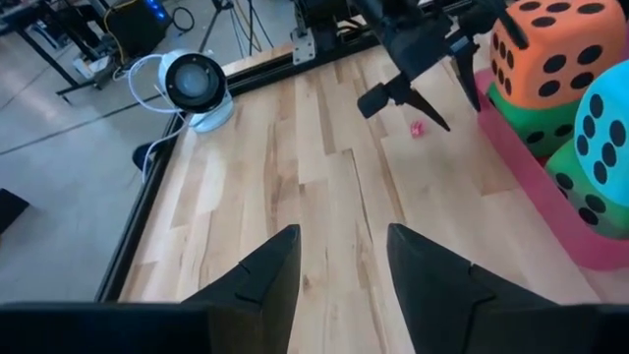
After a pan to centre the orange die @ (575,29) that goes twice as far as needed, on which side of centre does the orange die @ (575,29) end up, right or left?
left

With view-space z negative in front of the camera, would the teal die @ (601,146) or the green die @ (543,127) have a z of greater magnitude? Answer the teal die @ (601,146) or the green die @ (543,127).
the green die

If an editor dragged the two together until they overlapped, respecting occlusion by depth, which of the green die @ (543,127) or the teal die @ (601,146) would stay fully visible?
the teal die

